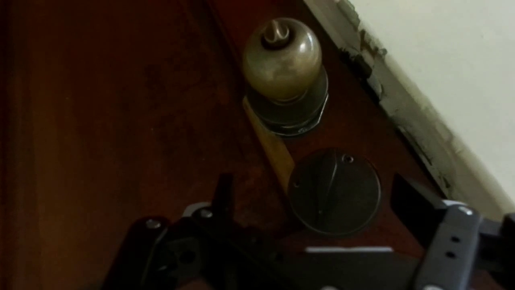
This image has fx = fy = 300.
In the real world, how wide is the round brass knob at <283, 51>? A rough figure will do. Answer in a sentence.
My estimate is 5 cm.
